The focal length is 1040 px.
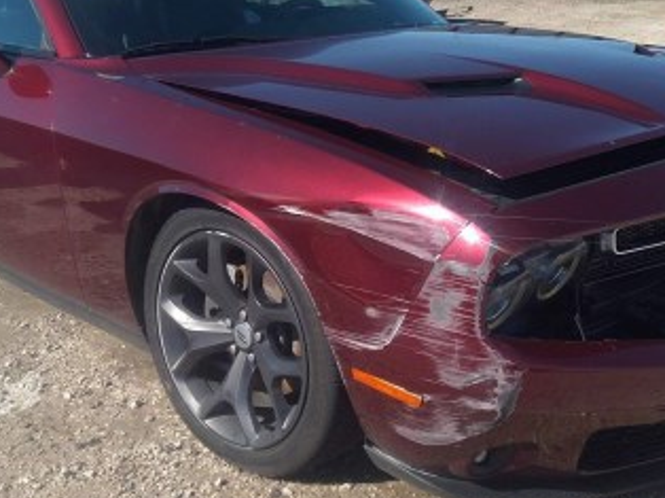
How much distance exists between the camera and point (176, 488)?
2909mm

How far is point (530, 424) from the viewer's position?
7.55ft

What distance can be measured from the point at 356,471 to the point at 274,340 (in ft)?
1.61

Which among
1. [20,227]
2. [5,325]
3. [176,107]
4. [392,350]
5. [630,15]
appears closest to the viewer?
[392,350]

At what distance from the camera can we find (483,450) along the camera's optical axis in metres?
2.34

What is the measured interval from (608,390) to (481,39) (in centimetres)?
160

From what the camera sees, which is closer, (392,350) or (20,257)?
(392,350)

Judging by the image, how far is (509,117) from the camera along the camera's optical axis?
256 centimetres

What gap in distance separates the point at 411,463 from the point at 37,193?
157cm

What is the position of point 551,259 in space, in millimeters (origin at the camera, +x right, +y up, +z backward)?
(487, -24, -2292)

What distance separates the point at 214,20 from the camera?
11.4 ft

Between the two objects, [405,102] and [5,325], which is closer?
[405,102]

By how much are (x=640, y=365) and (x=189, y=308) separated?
1305 mm

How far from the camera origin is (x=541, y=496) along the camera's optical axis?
2425 mm

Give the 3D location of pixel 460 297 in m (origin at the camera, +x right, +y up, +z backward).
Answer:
(0.28, -0.10, -2.22)

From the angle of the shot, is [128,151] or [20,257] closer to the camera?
[128,151]

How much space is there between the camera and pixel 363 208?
2.35 meters

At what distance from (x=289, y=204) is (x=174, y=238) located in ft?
1.77

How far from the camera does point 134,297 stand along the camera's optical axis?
3160 mm

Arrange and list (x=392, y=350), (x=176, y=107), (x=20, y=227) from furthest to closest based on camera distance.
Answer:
(x=20, y=227) > (x=176, y=107) > (x=392, y=350)

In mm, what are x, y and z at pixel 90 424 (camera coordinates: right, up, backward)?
(-763, -554, -3292)

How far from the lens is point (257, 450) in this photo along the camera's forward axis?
2842mm

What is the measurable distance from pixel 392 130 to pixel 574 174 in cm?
44
